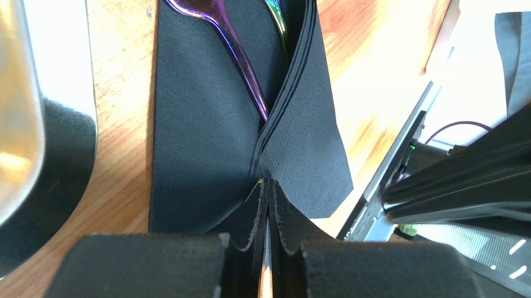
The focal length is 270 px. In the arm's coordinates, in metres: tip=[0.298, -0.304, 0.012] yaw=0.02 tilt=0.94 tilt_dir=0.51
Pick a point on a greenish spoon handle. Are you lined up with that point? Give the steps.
Greenish spoon handle: pixel (278, 18)
Going straight down, the gripper lands at: (266, 185)
Error right in the picture ≈ 0.005 m
Error up in the picture ≈ 0.083 m
Picture right, in the arm's axes = (cos(yaw), sin(yaw)) = (cos(0.02), sin(0.02)) = (1.000, 0.020)
Picture up, in the arm's axes = (-sin(yaw), cos(yaw)) = (-0.020, 1.000)
Move = error right * picture right + error up * picture up = 0.005 * (1.000, 0.020) + 0.083 * (-0.020, 1.000) = (0.003, 0.083) m
New position = tip + move = (0.298, -0.304) + (0.003, 0.083) = (0.301, -0.221) m
Distance to move = sqrt(0.003^2 + 0.083^2) = 0.083 m
Lined up (within 0.02 m)? 0.083 >= 0.02, so no
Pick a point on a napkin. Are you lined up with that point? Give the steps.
Napkin: pixel (199, 124)
Going straight down, the gripper lands at: (266, 185)
Error right in the picture ≈ -0.039 m
Error up in the picture ≈ 0.048 m
Picture right, in the arm's axes = (cos(yaw), sin(yaw)) = (cos(0.02), sin(0.02)) = (1.000, 0.020)
Picture up, in the arm's axes = (-sin(yaw), cos(yaw)) = (-0.020, 1.000)
Move = error right * picture right + error up * picture up = -0.039 * (1.000, 0.020) + 0.048 * (-0.020, 1.000) = (-0.040, 0.047) m
New position = tip + move = (0.298, -0.304) + (-0.040, 0.047) = (0.258, -0.257) m
Distance to move = sqrt((-0.040)^2 + 0.047^2) = 0.062 m
Lined up (within 0.02 m)? 0.062 >= 0.02, so no
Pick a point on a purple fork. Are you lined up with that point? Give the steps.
Purple fork: pixel (240, 53)
Going straight down, the gripper lands at: (266, 185)
Error right in the picture ≈ -0.019 m
Error up in the picture ≈ 0.071 m
Picture right, in the arm's axes = (cos(yaw), sin(yaw)) = (cos(0.02), sin(0.02)) = (1.000, 0.020)
Picture up, in the arm's axes = (-sin(yaw), cos(yaw)) = (-0.020, 1.000)
Move = error right * picture right + error up * picture up = -0.019 * (1.000, 0.020) + 0.071 * (-0.020, 1.000) = (-0.020, 0.071) m
New position = tip + move = (0.298, -0.304) + (-0.020, 0.071) = (0.278, -0.233) m
Distance to move = sqrt((-0.020)^2 + 0.071^2) = 0.074 m
Lined up (within 0.02 m)? 0.074 >= 0.02, so no
